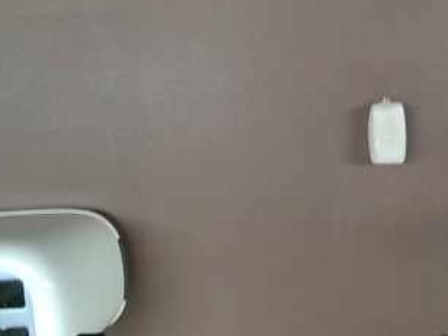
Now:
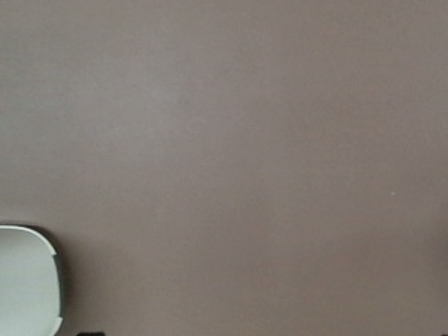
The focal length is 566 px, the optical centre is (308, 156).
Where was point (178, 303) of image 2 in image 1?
[240, 286]
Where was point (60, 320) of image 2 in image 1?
[124, 303]
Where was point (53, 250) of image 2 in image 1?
[117, 235]
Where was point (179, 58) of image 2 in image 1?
[243, 42]
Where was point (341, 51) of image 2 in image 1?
[406, 36]
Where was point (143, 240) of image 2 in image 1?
[206, 224]
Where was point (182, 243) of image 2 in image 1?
[245, 227]
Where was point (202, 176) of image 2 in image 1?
[266, 161]
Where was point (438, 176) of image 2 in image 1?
out of view
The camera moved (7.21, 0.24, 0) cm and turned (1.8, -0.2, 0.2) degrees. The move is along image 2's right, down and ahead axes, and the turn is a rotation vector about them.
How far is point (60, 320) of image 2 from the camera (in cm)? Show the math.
Match in image 1: (124, 303)
Lens distortion: small
With the camera's turn undone = (124, 303) rotated by (-1.8, 0.2, -0.2) degrees = (125, 323)
Parallax in x = 125 - 60 = 65 px
Pixels from centre = 125 - 308 = -183 px
Depth = (focal length * move right - pixels from centre * move ahead) / parallax = (566 * 7.21 - (-183) * 0) / 65 = (4080.86 - 0) / 65 = 4080.86 / 65 = 62.8 cm
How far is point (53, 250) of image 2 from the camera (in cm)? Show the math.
Match in image 1: (117, 235)
Lens distortion: small
With the camera's turn undone = (117, 235) rotated by (-1.8, 0.2, -0.2) degrees = (119, 254)
Parallax in x = 119 - 53 = 66 px
Pixels from centre = 119 - 308 = -189 px
Depth = (focal length * move right - pixels from centre * move ahead) / parallax = (566 * 7.21 - (-189) * 0) / 66 = (4080.86 - 0) / 66 = 4080.86 / 66 = 61.8 cm
